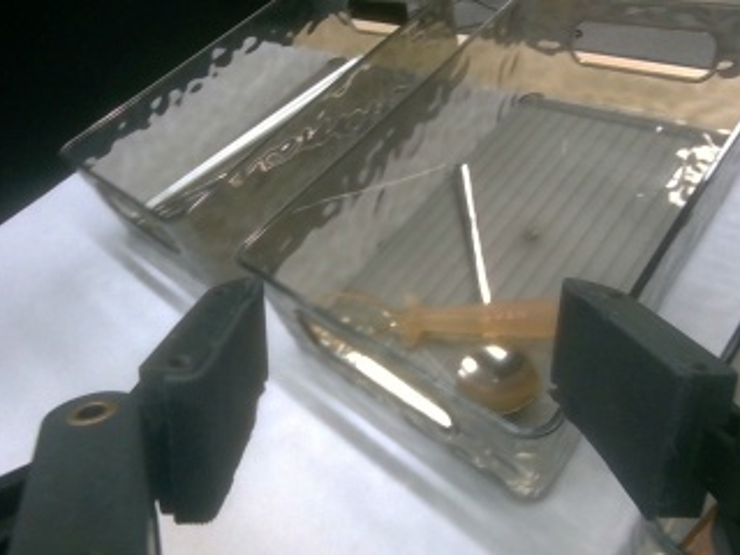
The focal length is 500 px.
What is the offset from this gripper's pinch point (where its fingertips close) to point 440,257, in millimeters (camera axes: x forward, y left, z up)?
(184, -34, 18)

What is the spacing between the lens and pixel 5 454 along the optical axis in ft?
0.928

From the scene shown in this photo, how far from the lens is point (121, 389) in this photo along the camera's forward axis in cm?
29.3

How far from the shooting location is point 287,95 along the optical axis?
46.1 cm

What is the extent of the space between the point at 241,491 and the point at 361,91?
0.792ft

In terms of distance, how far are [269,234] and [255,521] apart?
132 mm

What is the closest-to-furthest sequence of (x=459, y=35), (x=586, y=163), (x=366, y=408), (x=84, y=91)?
(x=366, y=408) < (x=586, y=163) < (x=459, y=35) < (x=84, y=91)

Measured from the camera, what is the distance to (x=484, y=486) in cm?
21.3

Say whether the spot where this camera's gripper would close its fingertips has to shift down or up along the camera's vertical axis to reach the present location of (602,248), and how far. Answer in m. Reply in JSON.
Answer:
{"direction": "up", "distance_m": 0.022}

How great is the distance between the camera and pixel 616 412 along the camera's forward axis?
0.081 meters

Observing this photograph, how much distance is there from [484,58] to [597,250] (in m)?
0.142

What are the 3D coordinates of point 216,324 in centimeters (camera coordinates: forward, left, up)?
(8.0, 2.5, -0.8)

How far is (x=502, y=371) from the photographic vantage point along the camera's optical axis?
0.240 metres

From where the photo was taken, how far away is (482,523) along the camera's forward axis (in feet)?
0.673

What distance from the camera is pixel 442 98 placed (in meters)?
0.303

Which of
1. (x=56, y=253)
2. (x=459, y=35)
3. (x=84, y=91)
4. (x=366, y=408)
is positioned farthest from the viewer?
(x=84, y=91)

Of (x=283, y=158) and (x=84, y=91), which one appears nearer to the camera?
(x=283, y=158)

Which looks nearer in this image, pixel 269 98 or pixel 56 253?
pixel 56 253

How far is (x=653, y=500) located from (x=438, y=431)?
144 mm

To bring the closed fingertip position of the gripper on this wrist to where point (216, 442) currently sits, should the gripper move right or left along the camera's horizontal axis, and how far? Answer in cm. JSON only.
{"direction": "left", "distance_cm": 2.9}

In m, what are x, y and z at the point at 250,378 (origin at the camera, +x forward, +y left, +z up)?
(0.087, 0.021, -0.017)

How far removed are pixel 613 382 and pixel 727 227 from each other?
0.241m

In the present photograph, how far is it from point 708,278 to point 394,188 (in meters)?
0.170

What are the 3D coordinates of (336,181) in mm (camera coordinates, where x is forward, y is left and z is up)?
(261, 17, 50)

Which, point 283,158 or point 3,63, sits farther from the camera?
point 3,63

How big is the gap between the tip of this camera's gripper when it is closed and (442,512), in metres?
0.137

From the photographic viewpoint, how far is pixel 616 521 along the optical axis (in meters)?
0.195
